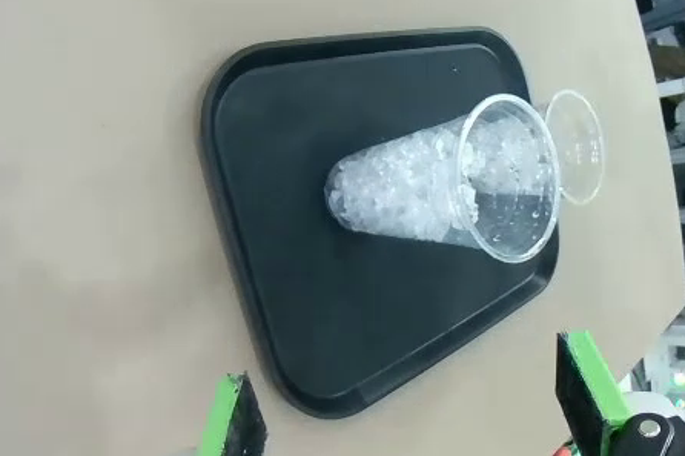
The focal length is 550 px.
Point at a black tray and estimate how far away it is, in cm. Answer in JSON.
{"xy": [354, 315], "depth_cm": 41.0}
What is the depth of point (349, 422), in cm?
40.4
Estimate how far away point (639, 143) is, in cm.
74.7
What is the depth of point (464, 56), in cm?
50.2
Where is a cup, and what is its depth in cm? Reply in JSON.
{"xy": [498, 161], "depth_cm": 31.8}
